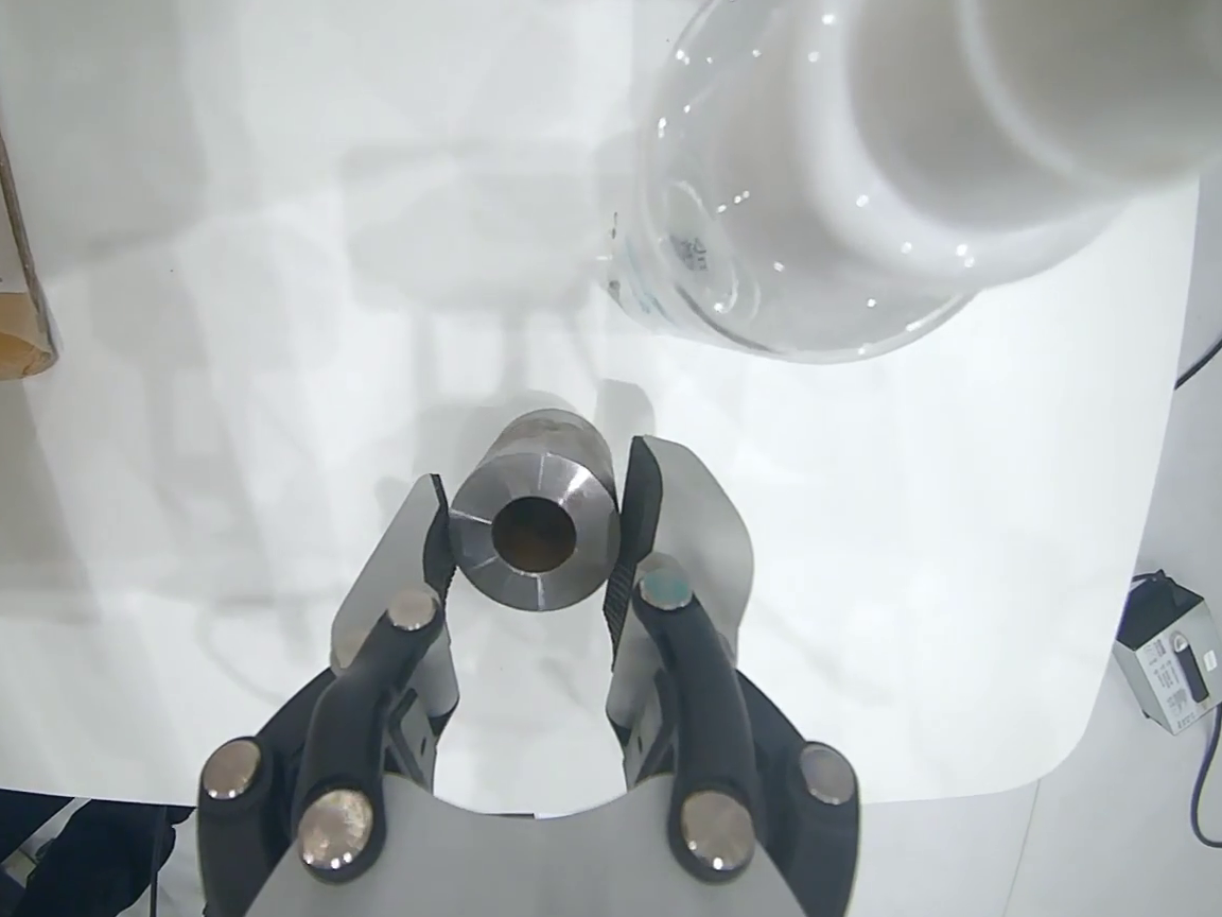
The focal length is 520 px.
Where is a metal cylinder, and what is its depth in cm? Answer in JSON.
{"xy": [531, 541], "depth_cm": 9.7}
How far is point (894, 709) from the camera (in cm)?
17.4
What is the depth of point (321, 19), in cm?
12.9
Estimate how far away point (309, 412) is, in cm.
16.1
